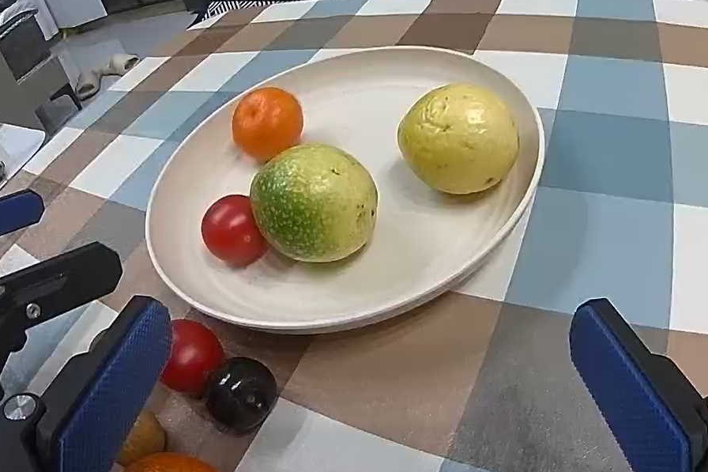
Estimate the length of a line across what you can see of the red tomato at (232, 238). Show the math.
Real size ~ 3.5 cm
Endpoints: (217, 200), (244, 266)
Size in the image = sqrt((244 - 217)**2 + (266 - 200)**2) = 71 px
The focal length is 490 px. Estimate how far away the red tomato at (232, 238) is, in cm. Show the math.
Distance = focal length * real size / size in the image = 490 * 3.5 / 71 = 24.2 cm
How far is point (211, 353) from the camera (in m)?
0.181
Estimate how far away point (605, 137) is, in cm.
25.1
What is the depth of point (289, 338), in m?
0.203
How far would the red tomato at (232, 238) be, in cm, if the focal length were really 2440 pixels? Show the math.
Distance = focal length * real size / size in the image = 2440 * 3.5 / 71 = 120.3 cm
